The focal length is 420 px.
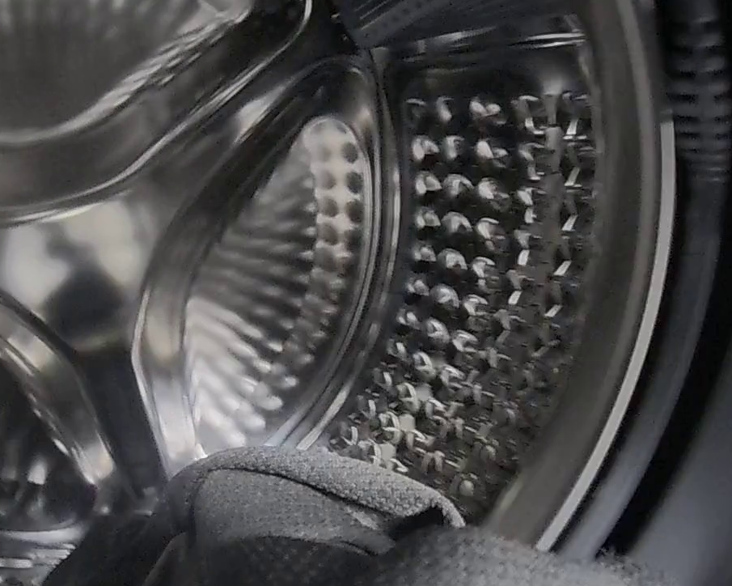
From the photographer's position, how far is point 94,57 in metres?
0.17

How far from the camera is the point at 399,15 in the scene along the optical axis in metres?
0.22

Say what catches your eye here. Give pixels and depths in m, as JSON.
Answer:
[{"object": "steel drum", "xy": [4, 178], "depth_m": 0.158}]

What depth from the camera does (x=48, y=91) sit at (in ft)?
0.53

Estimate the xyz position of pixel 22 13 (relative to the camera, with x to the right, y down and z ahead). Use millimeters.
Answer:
(-166, -157, 147)

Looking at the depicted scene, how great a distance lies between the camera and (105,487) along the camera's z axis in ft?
0.75

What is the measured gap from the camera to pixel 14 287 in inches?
6.80

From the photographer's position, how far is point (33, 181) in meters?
0.17

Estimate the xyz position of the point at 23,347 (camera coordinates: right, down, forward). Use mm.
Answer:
(-193, 31, 184)

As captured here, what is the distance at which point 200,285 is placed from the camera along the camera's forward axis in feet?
0.81

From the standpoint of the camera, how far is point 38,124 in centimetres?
16.1
